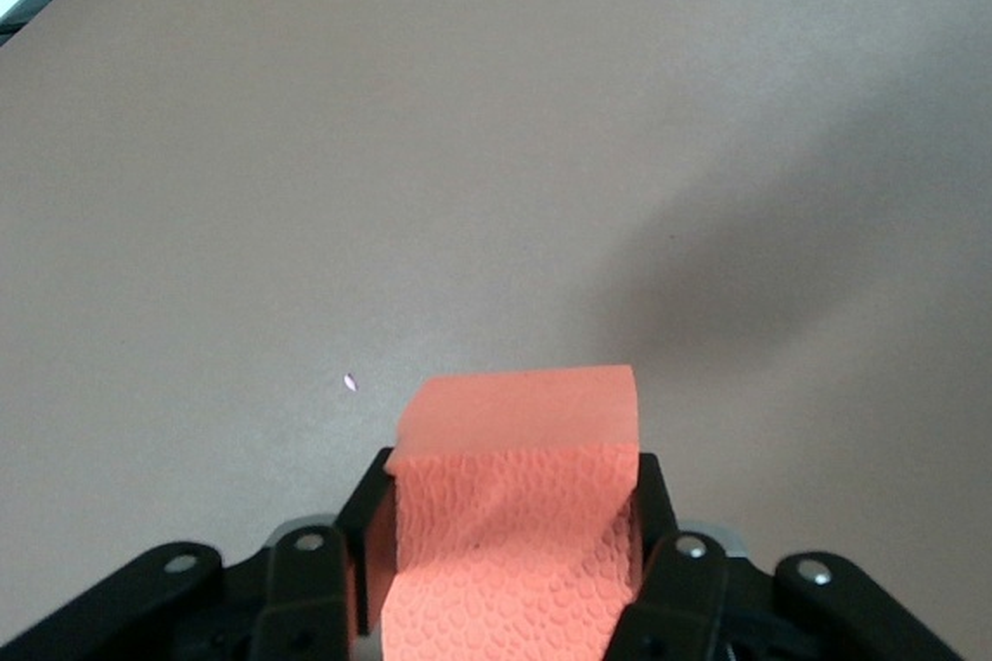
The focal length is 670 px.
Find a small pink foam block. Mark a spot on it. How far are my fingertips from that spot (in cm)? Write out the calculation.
Where the fingertips would meet: pixel (517, 506), depth: about 16.4 cm
Small pink foam block: pixel (513, 466), depth: about 13.7 cm
Ahead = object depth - fingertip depth = 13.7 - 16.4 = -2.7 cm
Right of the fingertips: about 0.1 cm
Down from the fingertips: about -1.9 cm
Total distance = sqrt(ahead^2 + right^2 + down^2) = sqrt((-2.7)^2 + 0.1^2 + (-1.9)^2) = 3.3 cm
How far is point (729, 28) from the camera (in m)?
0.320
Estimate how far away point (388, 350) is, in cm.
33.3
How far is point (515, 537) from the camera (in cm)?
13.7
